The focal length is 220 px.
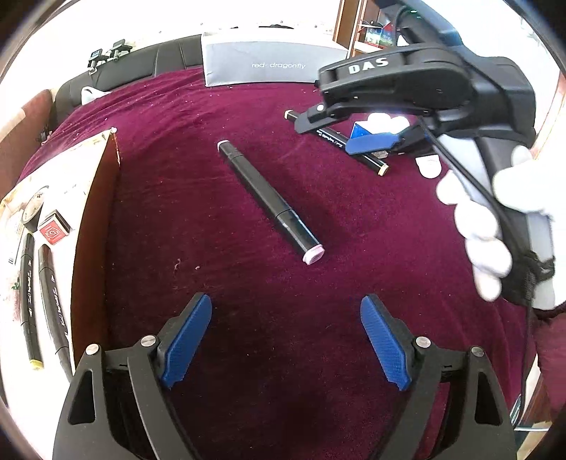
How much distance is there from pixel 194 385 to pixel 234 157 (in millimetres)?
168

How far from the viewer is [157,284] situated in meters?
0.118

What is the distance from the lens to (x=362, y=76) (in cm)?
8.0

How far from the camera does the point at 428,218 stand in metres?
0.179

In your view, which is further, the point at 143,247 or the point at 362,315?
the point at 143,247

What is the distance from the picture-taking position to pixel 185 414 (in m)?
0.078

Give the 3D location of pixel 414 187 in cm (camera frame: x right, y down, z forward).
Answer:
(14.4, -5.8, 20.5)

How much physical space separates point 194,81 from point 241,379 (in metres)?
0.500

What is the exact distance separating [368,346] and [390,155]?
0.740 ft

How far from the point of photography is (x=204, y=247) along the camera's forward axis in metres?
0.137

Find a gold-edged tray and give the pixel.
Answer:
[96,198]

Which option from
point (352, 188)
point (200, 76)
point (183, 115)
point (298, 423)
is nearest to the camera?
point (298, 423)

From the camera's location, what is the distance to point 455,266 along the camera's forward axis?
0.150 meters

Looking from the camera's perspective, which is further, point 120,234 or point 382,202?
point 382,202

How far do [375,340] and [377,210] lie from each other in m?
0.120

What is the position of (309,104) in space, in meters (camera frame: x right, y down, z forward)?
(0.040, -0.217, 0.298)

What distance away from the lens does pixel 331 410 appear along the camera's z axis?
8.8 centimetres

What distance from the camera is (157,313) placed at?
4.25 inches
